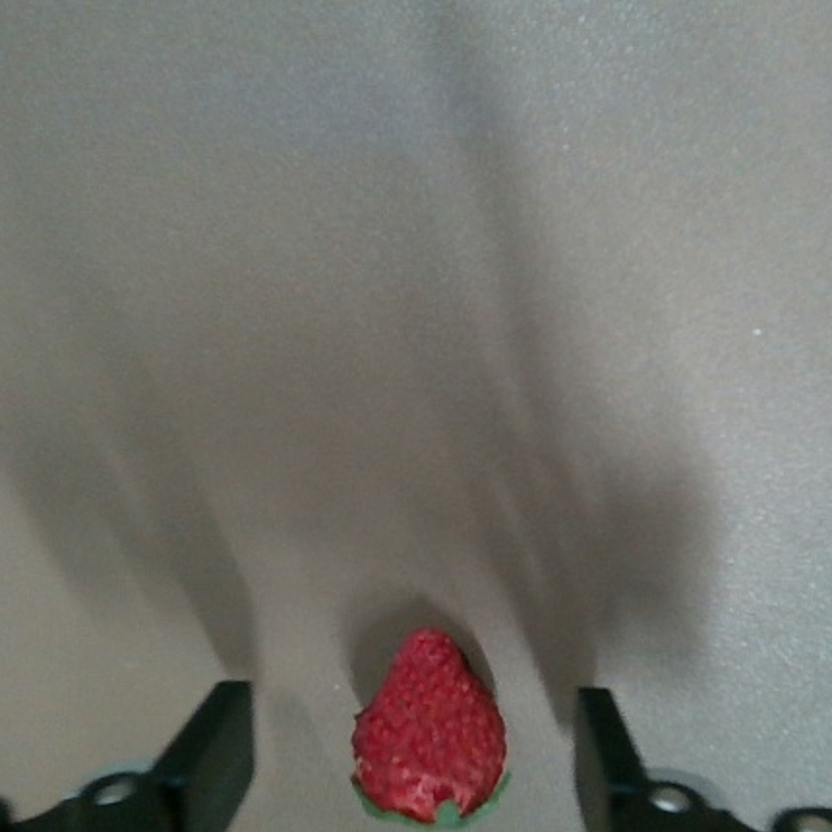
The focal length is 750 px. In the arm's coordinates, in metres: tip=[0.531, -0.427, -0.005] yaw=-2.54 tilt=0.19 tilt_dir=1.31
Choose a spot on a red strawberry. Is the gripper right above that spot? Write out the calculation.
Red strawberry: at (430, 734)
Spot straight below the gripper: (413, 744)
Offset right in the image ≈ 0.007 m
Offset up in the image ≈ 0.013 m
Image right, in the arm's axes = (cos(yaw), sin(yaw)) = (cos(-2.54), sin(-2.54)) = (-0.824, -0.566)
Image up, in the arm's axes = (-sin(yaw), cos(yaw)) = (0.566, -0.824)
Move = offset right × image right + offset up × image up = 0.007 × (-0.824, -0.566) + 0.013 × (0.566, -0.824) = (0.002, -0.015) m
Goal = tip + move = (0.531, -0.427) + (0.002, -0.015) = (0.533, -0.442) m
Length of the move = √(0.002² + (-0.015)²) = 0.015 m
Lined up (within 0.02 m)? 0.015 < 0.02, so yes
